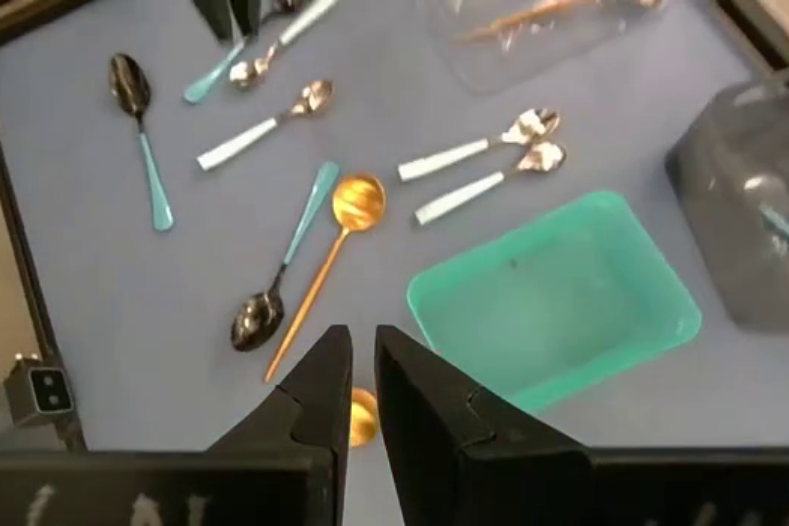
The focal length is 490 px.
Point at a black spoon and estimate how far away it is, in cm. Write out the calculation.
Pixel: (128, 81)
Endpoints: (120, 55), (172, 223)
Apparent size = √((172 − 120)² + (223 − 55)²) = 176 px
Real size ≈ 19.0 cm
Distance = focal length × real size ÷ apparent size = 490 × 19.0 ÷ 176 = 52.9 cm
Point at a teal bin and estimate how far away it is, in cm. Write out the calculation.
Pixel: (559, 305)
Endpoints: (517, 229), (590, 385)
Apparent size = √((590 − 517)² + (385 − 229)²) = 172 px
Real size ≈ 13.9 cm
Distance = focal length × real size ÷ apparent size = 490 × 13.9 ÷ 172 = 39.6 cm
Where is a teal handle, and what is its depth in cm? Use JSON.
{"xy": [329, 172], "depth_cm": 48.1}
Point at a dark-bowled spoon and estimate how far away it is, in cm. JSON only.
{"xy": [259, 317], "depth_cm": 43.4}
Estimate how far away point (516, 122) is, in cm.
46.7
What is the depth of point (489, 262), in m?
0.437
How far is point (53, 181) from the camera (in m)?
0.525
